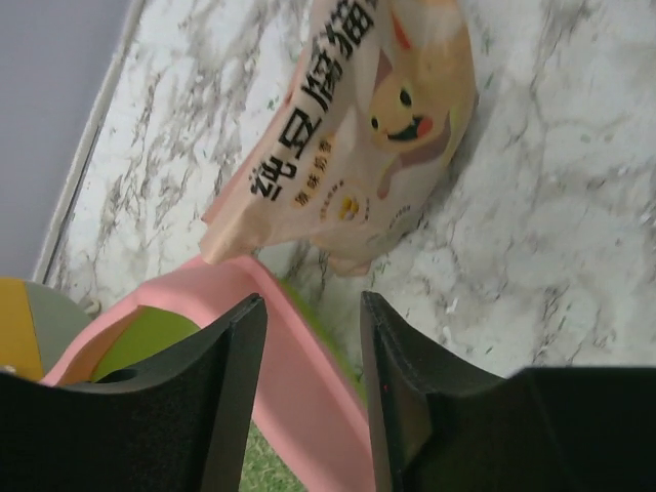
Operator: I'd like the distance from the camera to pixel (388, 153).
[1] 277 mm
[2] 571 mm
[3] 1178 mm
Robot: 1
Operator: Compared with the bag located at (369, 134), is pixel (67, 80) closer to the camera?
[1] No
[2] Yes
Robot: 1
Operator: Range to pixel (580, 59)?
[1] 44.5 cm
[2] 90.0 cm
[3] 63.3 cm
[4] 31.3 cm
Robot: 4
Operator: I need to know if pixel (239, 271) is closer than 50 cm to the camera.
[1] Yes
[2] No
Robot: 1
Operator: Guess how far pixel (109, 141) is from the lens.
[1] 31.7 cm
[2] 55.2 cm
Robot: 2
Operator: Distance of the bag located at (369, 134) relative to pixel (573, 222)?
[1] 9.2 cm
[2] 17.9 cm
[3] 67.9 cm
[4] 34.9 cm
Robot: 2
